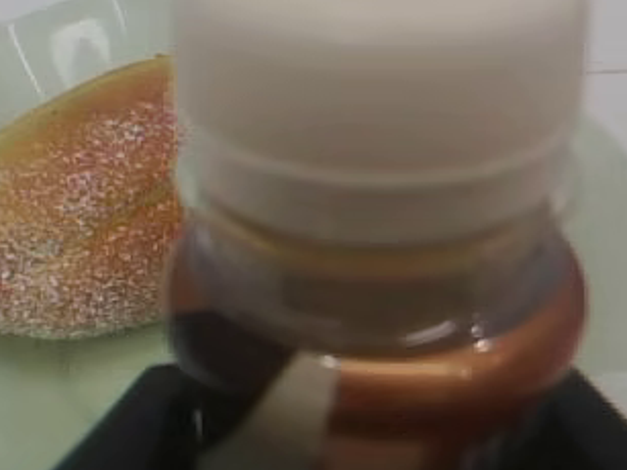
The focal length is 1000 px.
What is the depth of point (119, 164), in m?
0.248
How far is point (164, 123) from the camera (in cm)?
25.5
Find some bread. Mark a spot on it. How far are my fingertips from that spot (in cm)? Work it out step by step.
Where the fingertips would meet: pixel (361, 438), depth ≈ 12.0 cm
Bread: pixel (43, 231), depth ≈ 24.5 cm
Forward = object depth - fingertip depth = 24.5 - 12.0 = 12.5 cm
Right of the fingertips ≈ -7.5 cm
Down from the fingertips ≈ -1.8 cm
Distance = √(forward² + right² + down²) = √(12.5² + (-7.5)² + (-1.8)²) = 14.7 cm
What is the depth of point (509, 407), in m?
0.105
